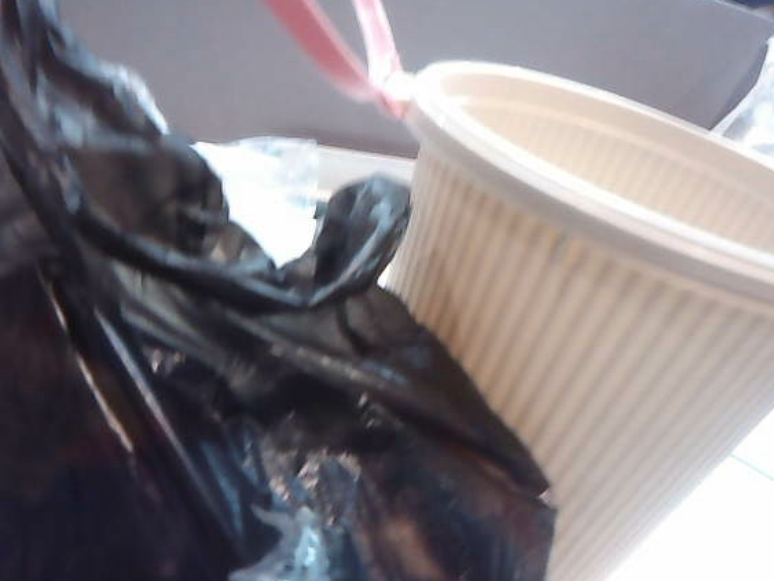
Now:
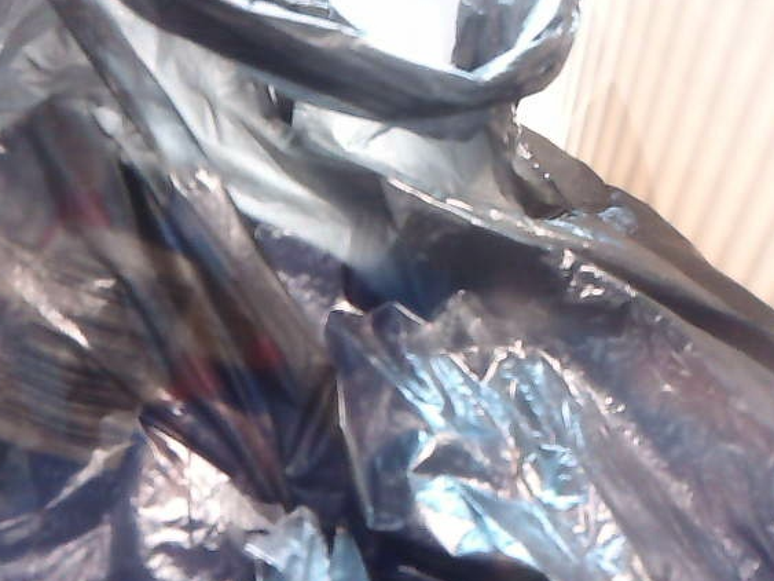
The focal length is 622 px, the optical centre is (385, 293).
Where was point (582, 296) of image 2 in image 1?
[367, 425]
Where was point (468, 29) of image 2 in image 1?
[329, 225]
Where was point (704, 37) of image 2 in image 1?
[485, 248]
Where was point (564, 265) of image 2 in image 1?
[359, 403]
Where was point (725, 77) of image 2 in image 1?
[495, 276]
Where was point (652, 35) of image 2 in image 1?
[458, 233]
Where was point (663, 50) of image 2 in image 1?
[464, 245]
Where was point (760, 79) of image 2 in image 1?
[514, 284]
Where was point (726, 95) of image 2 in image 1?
[496, 286]
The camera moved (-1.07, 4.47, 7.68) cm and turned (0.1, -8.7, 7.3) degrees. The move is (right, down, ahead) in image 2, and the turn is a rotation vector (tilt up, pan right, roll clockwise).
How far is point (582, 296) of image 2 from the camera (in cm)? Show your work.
Match in image 1: (367, 425)
Lens distortion: small
Corrected for the turn = (367, 425) rotated by (-0.1, 8.7, -7.3) degrees = (479, 423)
Disparity in y = 423 - 296 = 127 px
Pixels from centre = 423 - 293 = 130 px
Depth = (focal length × move down - pixels from centre × move ahead) / disparity = (622 × 4.47 - 130 × 7.68) / 127 = (2780.34 - 998.4) / 127 = 1781.94 / 127 = 14.0 cm
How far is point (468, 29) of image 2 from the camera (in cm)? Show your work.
Match in image 1: (329, 225)
Lens distortion: small
Corrected for the turn = (329, 225) rotated by (-0.1, 8.7, -7.3) degrees = (415, 228)
Disparity in y = 228 - 29 = 199 px
Pixels from centre = 228 - 293 = -65 px
Depth = (focal length × move down - pixels from centre × move ahead) / disparity = (622 × 4.47 - (-65) × 7.68) / 199 = (2780.34 - (-499.2)) / 199 = 3279.54 / 199 = 16.5 cm
